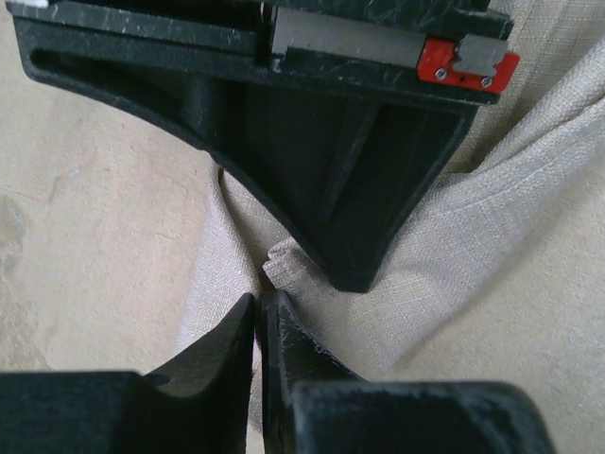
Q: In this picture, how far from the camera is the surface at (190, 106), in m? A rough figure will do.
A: 0.09 m
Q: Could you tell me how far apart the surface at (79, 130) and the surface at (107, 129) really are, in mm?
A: 19 mm
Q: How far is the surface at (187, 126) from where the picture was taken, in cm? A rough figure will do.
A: 9 cm
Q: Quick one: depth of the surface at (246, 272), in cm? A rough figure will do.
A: 16 cm
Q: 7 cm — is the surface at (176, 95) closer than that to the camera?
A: No
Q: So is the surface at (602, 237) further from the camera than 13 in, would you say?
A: No
